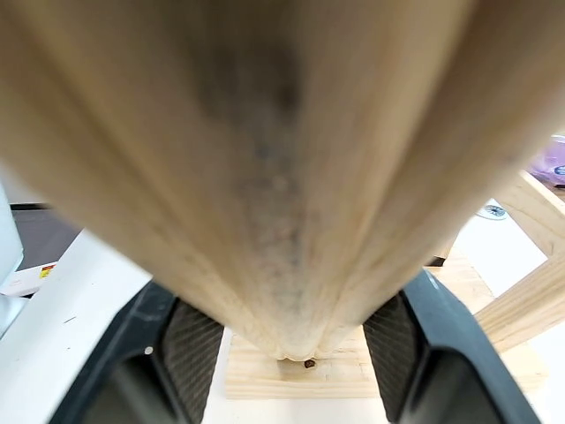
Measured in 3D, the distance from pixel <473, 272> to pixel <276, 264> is 11 in.
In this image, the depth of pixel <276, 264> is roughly 2 in.
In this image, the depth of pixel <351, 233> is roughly 2 in.
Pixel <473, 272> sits 10 in from the camera.
